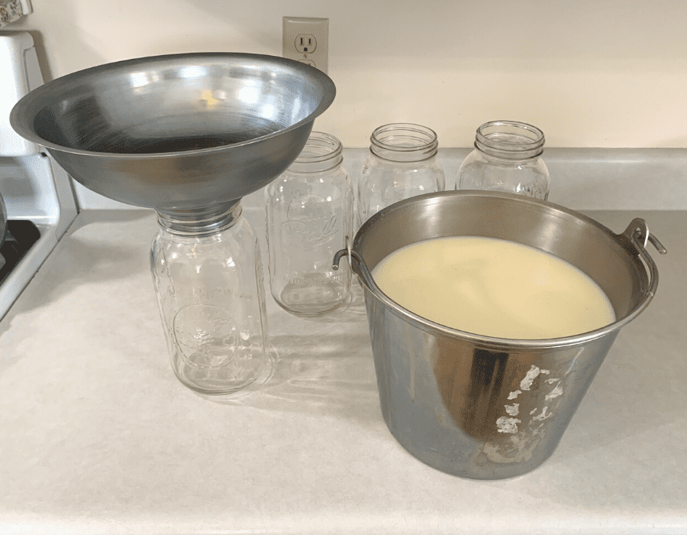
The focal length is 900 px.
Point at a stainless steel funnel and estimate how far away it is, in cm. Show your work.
Location: (177, 126)
Edge pixels: (21, 135), (330, 103)
Span in the image = √((330 − 21)² + (135 − 103)²) = 311 px
Physical span ≈ 33.4 cm
Distance from the camera = focal length × physical span / span in the image = 900 × 33.4 / 311 = 96.7 cm
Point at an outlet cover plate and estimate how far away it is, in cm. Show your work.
Location: (306, 40)
Edge pixels: (285, 17), (328, 66)
Span in the image = √((328 − 285)² + (66 − 17)²) = 65 px
Physical span ≈ 8.7 cm
Distance from the camera = focal length × physical span / span in the image = 900 × 8.7 / 65 = 120.5 cm
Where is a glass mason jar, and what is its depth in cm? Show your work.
Location: (211, 299)
Edge pixels: (198, 211), (227, 396)
Span in the image = √((227 − 198)² + (396 − 211)²) = 187 px
Physical span ≈ 22.4 cm
Distance from the camera = focal length × physical span / span in the image = 900 × 22.4 / 187 = 107.8 cm
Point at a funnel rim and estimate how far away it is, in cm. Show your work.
Location: (71, 77)
Edge pixels: (9, 118), (334, 86)
Span in the image = √((334 − 9)² + (118 − 86)²) = 327 px
Physical span ≈ 32.7 cm
Distance from the camera = focal length × physical span / span in the image = 900 × 32.7 / 327 = 90.0 cm
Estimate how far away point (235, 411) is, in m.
0.987
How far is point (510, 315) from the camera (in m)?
0.925
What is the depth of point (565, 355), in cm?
81.4
